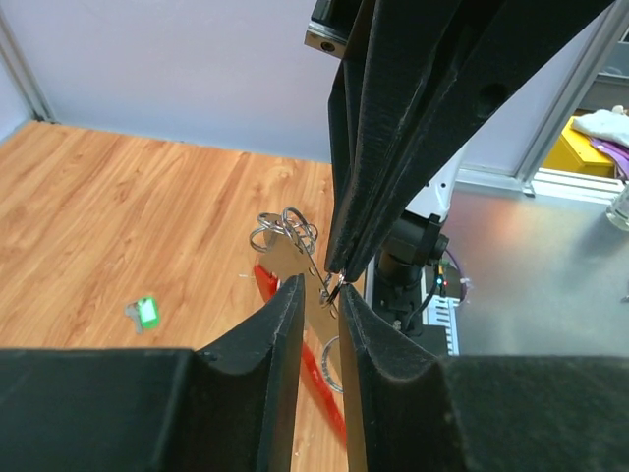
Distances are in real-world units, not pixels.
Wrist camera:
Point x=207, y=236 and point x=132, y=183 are 0.194 m apart.
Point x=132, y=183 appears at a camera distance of 0.679 m.
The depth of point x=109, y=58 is 0.718 m.
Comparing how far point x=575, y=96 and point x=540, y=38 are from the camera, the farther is point x=575, y=96.
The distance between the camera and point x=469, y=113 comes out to 0.108 m.
